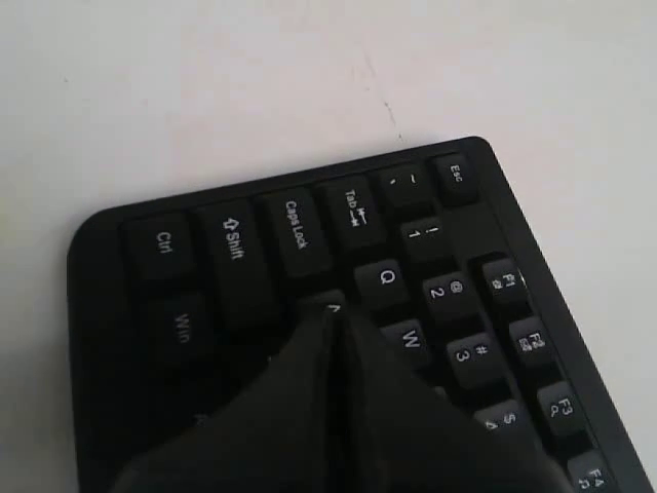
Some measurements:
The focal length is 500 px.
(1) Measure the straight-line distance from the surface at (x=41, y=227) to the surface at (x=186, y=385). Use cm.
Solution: 7.0 centimeters.
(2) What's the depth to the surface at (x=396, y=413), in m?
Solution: 0.069 meters.
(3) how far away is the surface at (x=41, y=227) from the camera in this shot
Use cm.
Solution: 15.6 centimeters.
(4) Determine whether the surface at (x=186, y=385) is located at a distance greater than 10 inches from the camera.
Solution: Nope.
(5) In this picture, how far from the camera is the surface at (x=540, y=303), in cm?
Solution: 15.7 centimeters.
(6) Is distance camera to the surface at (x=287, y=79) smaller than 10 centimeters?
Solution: Nope.
